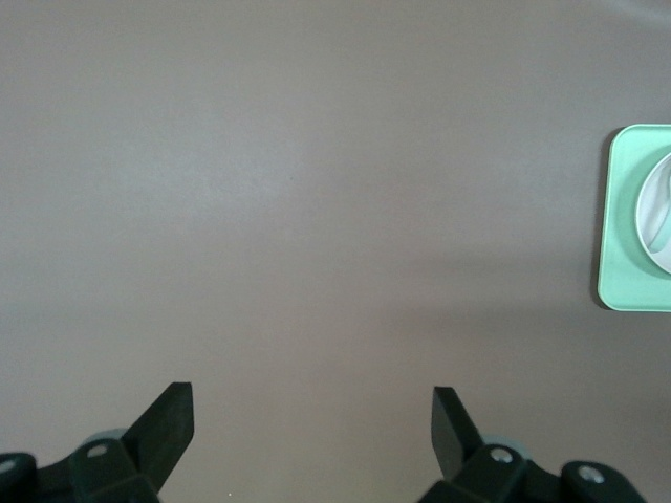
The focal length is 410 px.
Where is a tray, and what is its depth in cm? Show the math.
Pixel: (621, 263)
Edges: (634, 125), (634, 310)
Size in pixels = 310 - 125 = 185 px
Physical size ≈ 26.7 cm
Depth = focal length × physical size / size in pixels = 410 × 26.7 / 185 = 59.2 cm
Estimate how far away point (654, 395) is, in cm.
61.0
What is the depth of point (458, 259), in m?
0.599
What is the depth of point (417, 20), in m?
0.569
